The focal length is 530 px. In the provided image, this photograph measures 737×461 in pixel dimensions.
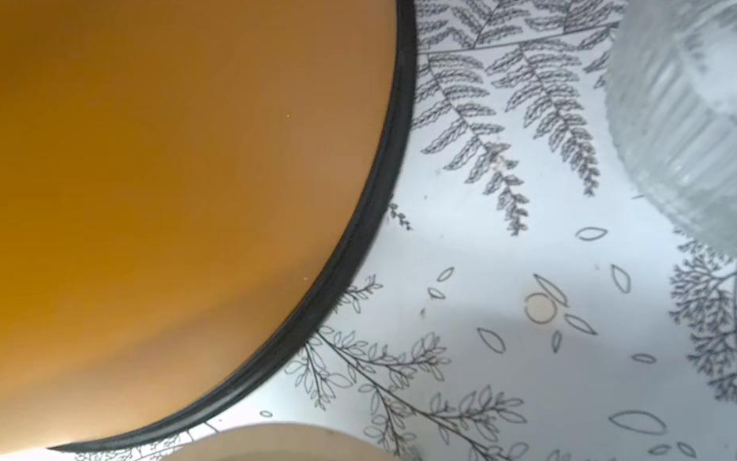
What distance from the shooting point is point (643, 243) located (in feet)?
0.487

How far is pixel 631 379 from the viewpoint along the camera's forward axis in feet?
0.467

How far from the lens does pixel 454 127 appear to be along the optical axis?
0.537ft

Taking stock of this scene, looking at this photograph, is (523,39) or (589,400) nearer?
(589,400)

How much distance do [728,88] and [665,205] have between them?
0.031 metres

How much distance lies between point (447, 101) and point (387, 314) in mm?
61

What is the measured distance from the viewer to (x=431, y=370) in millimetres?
150

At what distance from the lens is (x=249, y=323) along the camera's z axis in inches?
5.42

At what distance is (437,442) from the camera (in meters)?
0.146

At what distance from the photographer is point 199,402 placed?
0.152 meters

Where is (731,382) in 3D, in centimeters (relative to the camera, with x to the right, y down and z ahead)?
(8.1, 3.3, 13.9)

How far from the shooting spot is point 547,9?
0.545 ft

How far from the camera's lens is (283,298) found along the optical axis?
14.4cm

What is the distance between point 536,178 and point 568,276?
26mm

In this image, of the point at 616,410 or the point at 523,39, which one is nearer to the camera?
the point at 616,410

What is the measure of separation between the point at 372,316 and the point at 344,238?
0.023m

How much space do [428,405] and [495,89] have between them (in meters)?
0.086

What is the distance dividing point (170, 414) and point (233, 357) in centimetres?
2.9

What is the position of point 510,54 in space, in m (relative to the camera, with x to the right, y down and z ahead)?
(0.038, -0.046, 0.165)

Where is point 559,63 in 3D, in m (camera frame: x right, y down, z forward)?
(0.050, -0.043, 0.162)
